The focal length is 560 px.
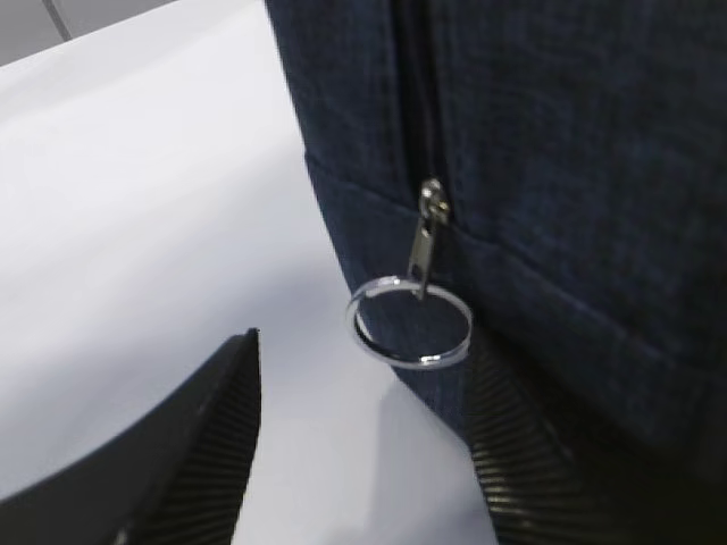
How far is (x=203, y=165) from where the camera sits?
0.330 metres

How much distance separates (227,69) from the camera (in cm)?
43.8

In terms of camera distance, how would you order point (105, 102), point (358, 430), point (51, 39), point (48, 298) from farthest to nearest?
point (51, 39)
point (105, 102)
point (48, 298)
point (358, 430)

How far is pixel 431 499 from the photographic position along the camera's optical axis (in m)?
0.164

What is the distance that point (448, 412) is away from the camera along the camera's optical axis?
0.161 meters

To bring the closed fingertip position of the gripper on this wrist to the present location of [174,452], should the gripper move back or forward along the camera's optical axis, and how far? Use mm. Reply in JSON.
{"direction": "back", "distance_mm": 46}

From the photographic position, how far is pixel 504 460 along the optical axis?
9.5 cm

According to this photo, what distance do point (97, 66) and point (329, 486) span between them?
1.556ft

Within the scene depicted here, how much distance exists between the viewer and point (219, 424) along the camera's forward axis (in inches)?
3.58

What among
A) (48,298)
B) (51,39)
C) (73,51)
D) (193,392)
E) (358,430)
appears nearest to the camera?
(193,392)

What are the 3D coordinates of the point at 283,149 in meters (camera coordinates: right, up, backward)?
(-0.048, 0.060, -0.327)

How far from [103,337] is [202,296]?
4.3 cm

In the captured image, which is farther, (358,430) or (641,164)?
(358,430)

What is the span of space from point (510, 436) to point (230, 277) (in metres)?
0.179

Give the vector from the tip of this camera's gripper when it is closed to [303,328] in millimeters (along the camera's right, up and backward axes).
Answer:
(-23, -5, -97)

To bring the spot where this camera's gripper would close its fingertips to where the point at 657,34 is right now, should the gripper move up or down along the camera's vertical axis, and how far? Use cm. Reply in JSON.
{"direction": "up", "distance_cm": 5.0}

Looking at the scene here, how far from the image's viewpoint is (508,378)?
9.5cm

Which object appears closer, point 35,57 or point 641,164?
point 641,164

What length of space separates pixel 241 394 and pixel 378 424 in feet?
0.301

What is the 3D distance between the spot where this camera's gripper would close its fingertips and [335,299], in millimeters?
107

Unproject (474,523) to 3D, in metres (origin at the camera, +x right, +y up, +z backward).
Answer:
(0.030, -0.075, -0.154)

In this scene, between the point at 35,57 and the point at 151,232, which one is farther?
the point at 35,57

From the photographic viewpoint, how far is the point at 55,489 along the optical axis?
6.6 cm

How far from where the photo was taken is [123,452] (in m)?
0.075

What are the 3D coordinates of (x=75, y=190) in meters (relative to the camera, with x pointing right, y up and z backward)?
(-0.175, 0.037, -0.338)

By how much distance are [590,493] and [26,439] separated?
0.681 ft
